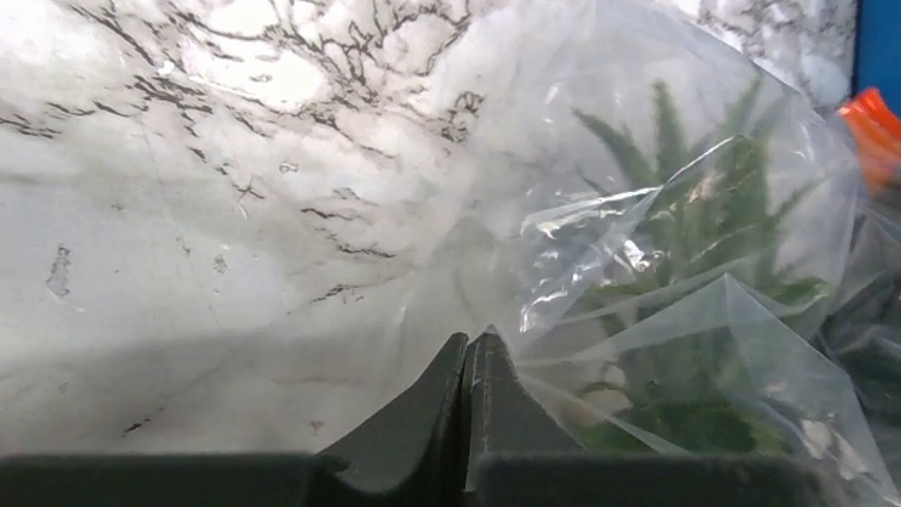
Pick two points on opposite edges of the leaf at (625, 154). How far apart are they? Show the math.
Real span ≈ 3.2 cm
Endpoints: (596, 118), (650, 185)
Apparent span = √((650 - 596)² + (185 - 118)²) = 86 px
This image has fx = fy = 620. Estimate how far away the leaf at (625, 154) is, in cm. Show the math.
Depth = focal length × real span / apparent span = 620 × 3.2 / 86 = 23.1 cm
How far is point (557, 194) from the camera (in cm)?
20.8
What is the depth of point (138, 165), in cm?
12.3
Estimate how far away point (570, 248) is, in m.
0.207
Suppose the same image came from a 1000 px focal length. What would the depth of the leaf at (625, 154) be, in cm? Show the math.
Depth = focal length × real span / apparent span = 1000 × 3.2 / 86 = 37.2 cm
